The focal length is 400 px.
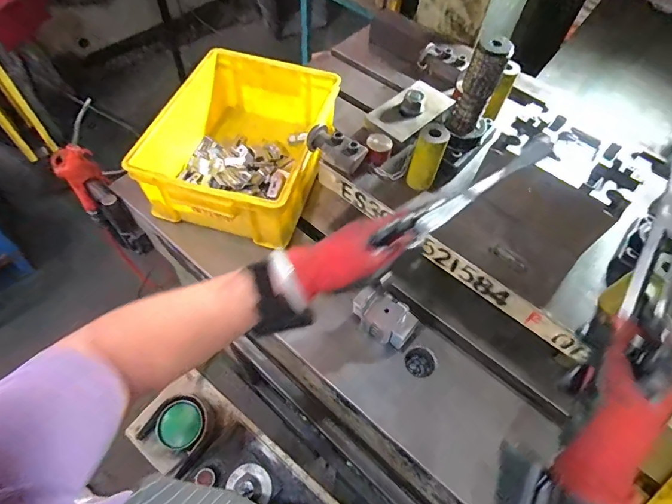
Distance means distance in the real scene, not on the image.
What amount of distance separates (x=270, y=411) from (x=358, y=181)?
1009 mm

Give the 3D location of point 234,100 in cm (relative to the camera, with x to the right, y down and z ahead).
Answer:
(-21.7, -32.5, 86.0)

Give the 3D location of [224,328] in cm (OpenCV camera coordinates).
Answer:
(-10.4, 7.1, 37.7)

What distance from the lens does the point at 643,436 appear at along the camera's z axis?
0.970ft

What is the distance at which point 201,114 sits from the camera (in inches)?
30.02

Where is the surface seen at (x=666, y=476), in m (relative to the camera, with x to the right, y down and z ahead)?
(0.446, 0.303, 0.542)

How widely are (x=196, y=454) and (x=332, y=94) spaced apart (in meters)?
0.655

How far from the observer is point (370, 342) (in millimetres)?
619

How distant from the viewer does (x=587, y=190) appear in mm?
500

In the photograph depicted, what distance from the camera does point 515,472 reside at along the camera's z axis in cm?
34.3

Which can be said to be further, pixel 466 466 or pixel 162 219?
pixel 162 219

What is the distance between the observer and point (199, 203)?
2.006 ft

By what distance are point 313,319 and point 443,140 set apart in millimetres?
296

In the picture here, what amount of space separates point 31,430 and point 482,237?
53.4cm

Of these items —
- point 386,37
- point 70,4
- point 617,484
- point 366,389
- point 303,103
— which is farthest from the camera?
point 70,4

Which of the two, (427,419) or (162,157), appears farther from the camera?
(162,157)

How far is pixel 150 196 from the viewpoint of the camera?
0.676m

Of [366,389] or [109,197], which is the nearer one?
[366,389]

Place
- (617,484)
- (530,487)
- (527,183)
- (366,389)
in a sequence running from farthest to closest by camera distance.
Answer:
(366,389) > (527,183) > (530,487) > (617,484)

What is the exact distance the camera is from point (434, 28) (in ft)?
3.221

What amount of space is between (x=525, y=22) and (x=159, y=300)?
1842 mm

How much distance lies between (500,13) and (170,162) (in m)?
0.826

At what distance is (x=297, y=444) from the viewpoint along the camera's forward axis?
4.314ft
